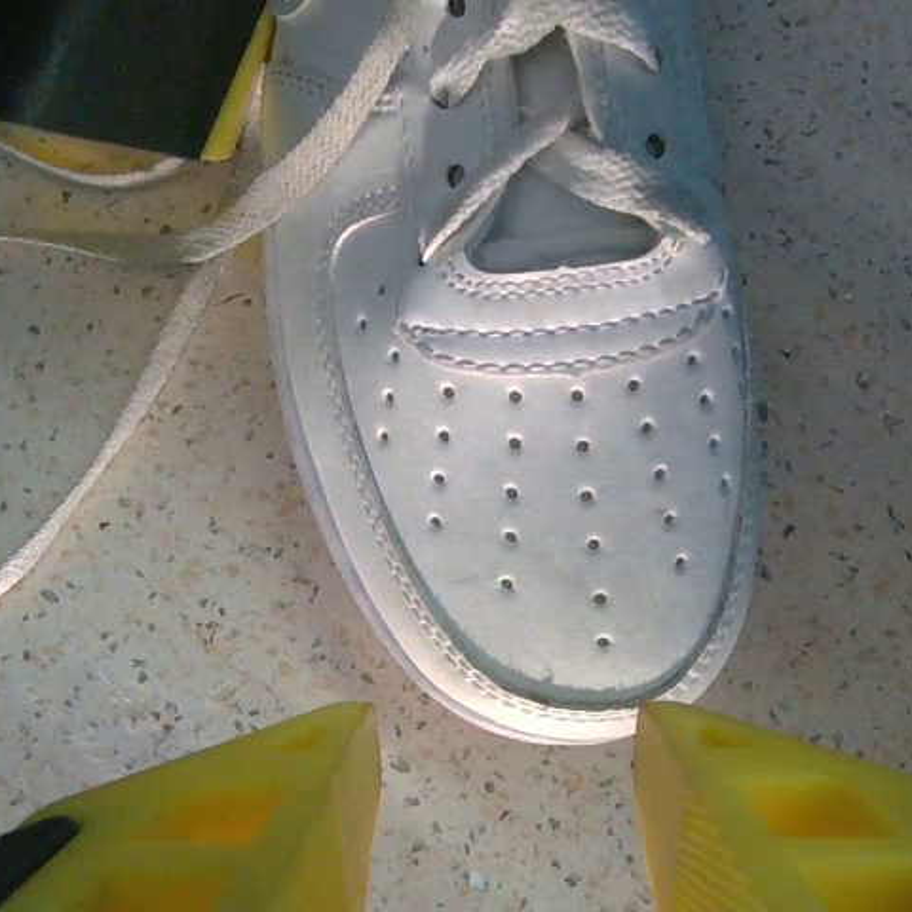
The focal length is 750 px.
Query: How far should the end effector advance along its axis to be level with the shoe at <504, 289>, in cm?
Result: 4.5 centimeters
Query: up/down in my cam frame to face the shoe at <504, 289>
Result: up
